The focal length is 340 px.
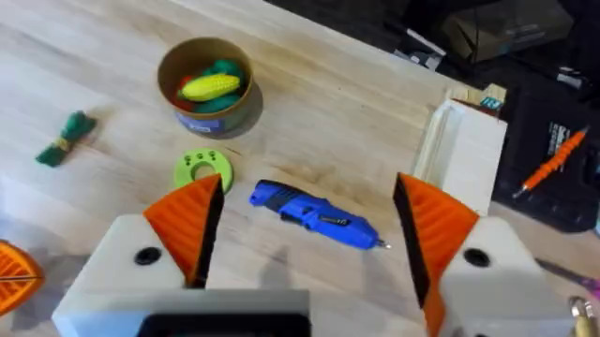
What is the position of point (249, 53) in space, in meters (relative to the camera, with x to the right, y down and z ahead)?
(-0.103, -0.207, 0.645)

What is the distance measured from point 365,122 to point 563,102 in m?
0.354

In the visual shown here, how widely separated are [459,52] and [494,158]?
55.10 inches

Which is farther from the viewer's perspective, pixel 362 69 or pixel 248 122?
pixel 362 69

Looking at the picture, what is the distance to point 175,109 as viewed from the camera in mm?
492

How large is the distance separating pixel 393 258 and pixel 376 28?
154.7cm

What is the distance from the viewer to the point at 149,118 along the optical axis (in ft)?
1.909

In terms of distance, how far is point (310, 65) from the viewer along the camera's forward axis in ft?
2.136

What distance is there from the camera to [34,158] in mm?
540

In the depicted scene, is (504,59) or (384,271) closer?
(384,271)

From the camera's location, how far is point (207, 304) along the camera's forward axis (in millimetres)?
101

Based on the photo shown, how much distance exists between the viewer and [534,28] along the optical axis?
5.615 ft

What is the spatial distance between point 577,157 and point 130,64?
78.6 centimetres

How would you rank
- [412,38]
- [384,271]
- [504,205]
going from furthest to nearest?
[412,38], [504,205], [384,271]

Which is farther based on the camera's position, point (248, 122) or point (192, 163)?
point (248, 122)

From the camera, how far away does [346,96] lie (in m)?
0.637

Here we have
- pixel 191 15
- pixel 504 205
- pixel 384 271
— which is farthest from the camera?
pixel 191 15

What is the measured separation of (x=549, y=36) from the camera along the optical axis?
1.779 metres

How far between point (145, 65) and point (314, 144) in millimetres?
333

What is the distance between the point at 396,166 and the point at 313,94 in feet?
0.649

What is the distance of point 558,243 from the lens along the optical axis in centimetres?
58.5

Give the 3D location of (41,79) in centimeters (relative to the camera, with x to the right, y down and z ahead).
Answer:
(-44.8, -14.4, 58.4)

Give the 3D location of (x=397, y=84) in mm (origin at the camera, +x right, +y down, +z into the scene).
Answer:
(178, -151, 658)
